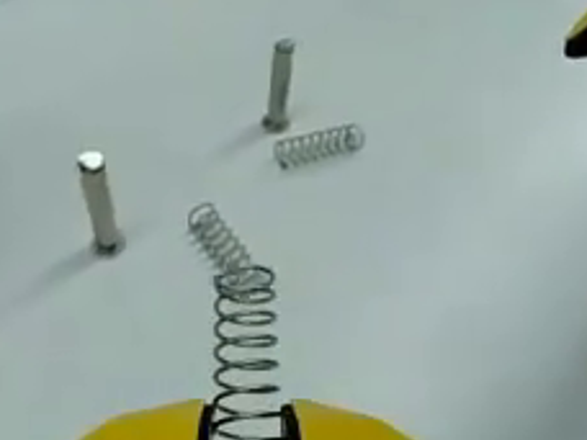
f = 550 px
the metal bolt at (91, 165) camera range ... 22.4 centimetres
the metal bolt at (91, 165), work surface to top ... 5.8 centimetres
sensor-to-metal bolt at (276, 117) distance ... 33.2 centimetres
